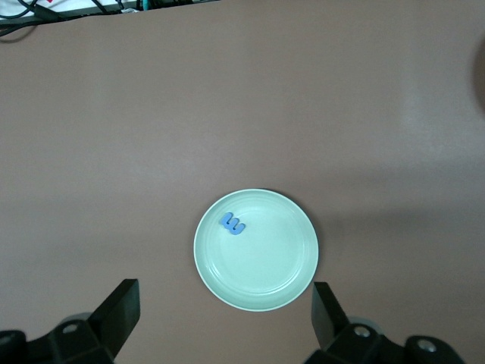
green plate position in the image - (x=264, y=266)
